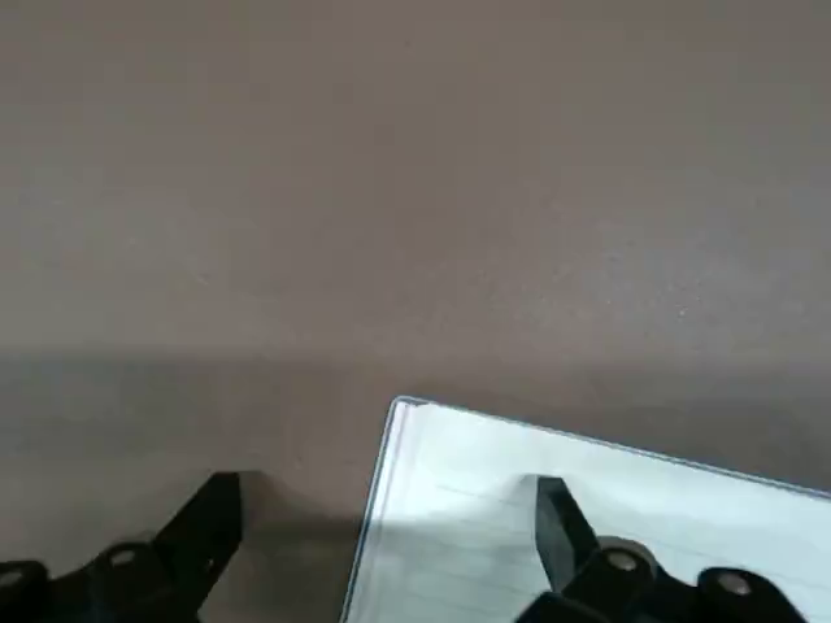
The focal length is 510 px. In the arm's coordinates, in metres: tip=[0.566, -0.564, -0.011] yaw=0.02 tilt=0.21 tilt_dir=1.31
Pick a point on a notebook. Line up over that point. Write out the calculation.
Notebook: pixel (446, 550)
Where the gripper would land: (391, 481)
Offset right in the image ≈ 0.016 m
Offset up in the image ≈ -0.016 m
Image right, in the arm's axes = (cos(yaw), sin(yaw)) = (cos(0.02), sin(0.02)) = (1.000, 0.020)
Image up, in the arm's axes = (-sin(yaw), cos(yaw)) = (-0.020, 1.000)
Move = offset right × image right + offset up × image up = 0.016 × (1.000, 0.020) + (-0.016) × (-0.020, 1.000) = (0.016, -0.016) m
New position = tip + move = (0.566, -0.564) + (0.016, -0.016) = (0.582, -0.580) m
Length of the move = √(0.016² + (-0.016)²) = 0.023 m
Lined up to begin with (within 0.02 m)? 0.023 ≥ 0.02, so no
